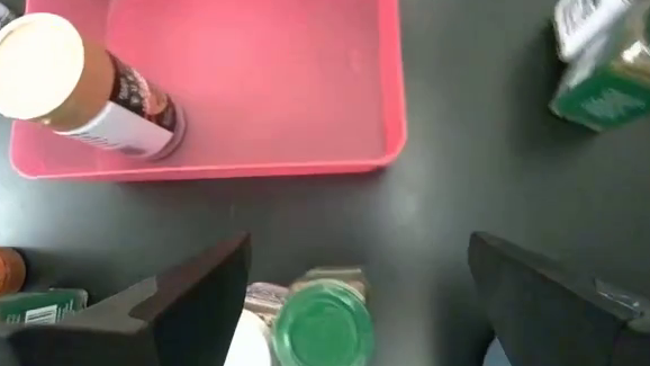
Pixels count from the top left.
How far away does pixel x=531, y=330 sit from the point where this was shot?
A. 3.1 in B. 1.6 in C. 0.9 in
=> A. 3.1 in
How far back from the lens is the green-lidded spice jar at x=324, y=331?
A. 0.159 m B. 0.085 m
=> A. 0.159 m
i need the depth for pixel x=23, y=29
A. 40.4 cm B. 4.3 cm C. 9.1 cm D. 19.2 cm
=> D. 19.2 cm
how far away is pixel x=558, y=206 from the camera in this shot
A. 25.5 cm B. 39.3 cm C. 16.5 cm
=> A. 25.5 cm
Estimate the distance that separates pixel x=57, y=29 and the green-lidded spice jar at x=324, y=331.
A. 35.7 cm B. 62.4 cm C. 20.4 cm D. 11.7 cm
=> C. 20.4 cm
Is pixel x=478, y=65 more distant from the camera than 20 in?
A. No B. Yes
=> A. No
